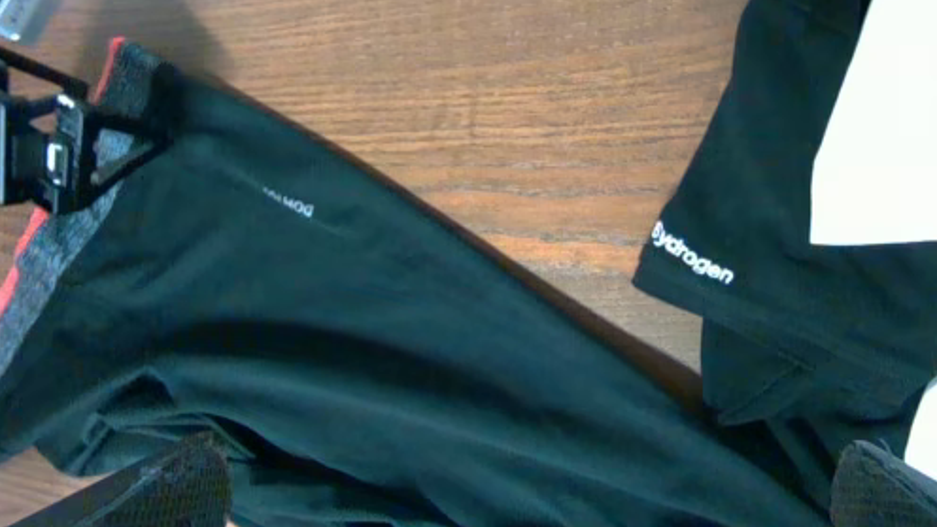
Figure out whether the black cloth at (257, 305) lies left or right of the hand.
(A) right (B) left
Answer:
(B)
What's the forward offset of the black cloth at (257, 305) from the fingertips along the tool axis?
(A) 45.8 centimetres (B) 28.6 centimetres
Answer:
(B)
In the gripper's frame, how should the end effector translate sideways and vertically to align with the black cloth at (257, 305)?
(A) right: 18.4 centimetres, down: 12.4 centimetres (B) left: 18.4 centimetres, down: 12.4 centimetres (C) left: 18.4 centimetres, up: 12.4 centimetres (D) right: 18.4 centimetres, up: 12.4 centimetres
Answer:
(B)
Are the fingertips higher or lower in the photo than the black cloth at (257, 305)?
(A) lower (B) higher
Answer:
(A)
